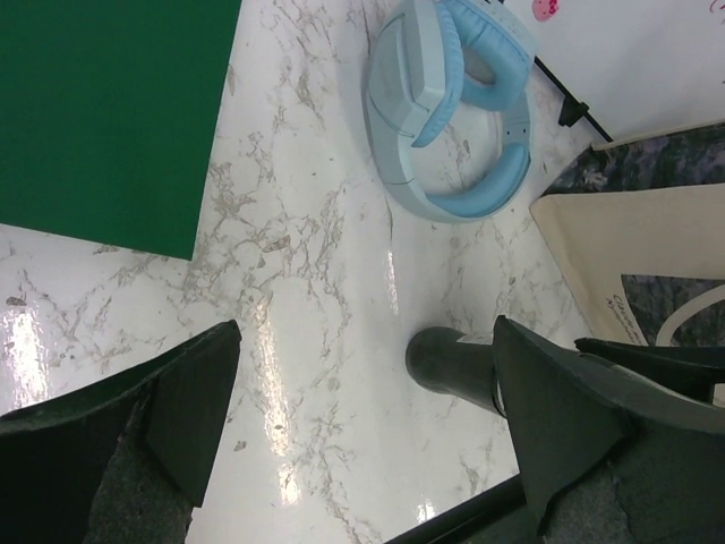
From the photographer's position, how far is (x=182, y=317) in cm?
33.7

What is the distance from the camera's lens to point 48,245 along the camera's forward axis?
0.968 feet

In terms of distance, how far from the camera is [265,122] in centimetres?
37.0

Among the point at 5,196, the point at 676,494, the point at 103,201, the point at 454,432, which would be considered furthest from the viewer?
the point at 454,432

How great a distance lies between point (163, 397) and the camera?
9.7 centimetres

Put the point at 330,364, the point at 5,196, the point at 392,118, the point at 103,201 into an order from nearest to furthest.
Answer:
the point at 5,196, the point at 103,201, the point at 392,118, the point at 330,364

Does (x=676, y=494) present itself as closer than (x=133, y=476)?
Yes

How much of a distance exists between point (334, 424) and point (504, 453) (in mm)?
228

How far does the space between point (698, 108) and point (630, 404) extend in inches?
24.99

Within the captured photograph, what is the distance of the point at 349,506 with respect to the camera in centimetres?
40.9

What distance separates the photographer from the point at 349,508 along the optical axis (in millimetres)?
409

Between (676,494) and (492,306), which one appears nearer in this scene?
(676,494)

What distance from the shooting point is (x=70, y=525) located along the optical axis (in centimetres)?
7.1

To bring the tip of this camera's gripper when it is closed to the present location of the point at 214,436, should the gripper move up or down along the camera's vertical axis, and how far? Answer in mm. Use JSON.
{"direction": "down", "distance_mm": 28}

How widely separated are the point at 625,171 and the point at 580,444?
54.2cm

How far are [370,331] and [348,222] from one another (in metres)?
0.104

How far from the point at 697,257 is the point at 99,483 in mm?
500

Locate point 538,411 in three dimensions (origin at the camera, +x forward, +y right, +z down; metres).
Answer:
(0.106, 0.041, 0.033)

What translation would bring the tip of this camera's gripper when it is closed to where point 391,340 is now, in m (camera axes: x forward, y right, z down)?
(0.283, 0.024, 0.046)

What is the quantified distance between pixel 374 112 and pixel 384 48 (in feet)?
0.170

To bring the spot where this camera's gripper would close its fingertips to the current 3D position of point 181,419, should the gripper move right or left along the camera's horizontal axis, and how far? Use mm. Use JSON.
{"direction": "left", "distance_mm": 43}

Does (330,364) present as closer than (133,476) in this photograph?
No

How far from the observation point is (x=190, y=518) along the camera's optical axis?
0.361 feet

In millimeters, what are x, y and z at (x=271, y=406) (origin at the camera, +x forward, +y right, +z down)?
(372, -82, 111)

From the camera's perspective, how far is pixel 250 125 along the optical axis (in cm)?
36.4

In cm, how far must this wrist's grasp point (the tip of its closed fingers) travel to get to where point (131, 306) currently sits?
24.1

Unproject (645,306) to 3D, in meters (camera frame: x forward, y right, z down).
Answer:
(0.483, 0.304, 0.036)
